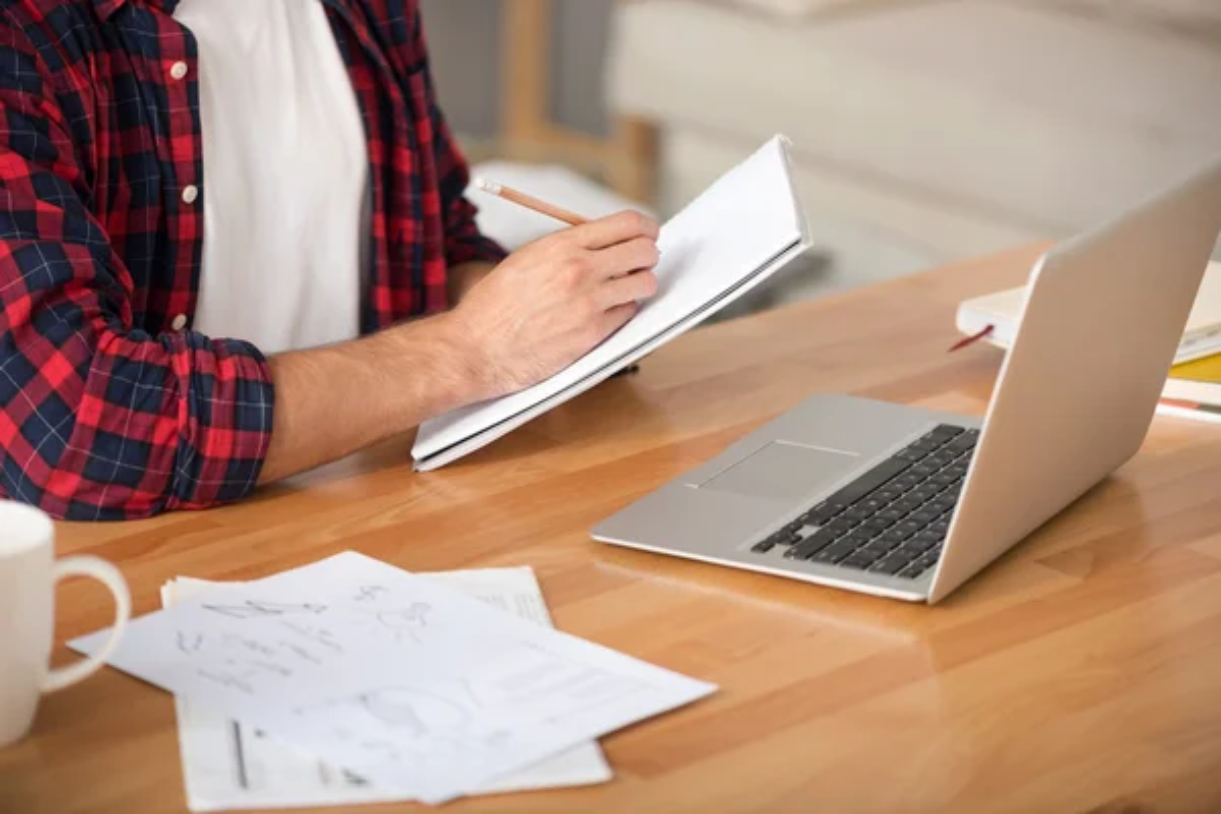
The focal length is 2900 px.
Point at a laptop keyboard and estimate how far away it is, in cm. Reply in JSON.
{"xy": [886, 511], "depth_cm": 186.1}
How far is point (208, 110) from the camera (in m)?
2.183
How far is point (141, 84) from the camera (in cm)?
209.1
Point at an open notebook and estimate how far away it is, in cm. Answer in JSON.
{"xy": [684, 296], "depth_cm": 197.9}
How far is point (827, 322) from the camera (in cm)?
232.3
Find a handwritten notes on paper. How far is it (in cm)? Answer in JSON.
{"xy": [395, 674], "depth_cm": 163.9}
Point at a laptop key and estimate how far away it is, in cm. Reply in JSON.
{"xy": [869, 481], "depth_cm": 191.6}
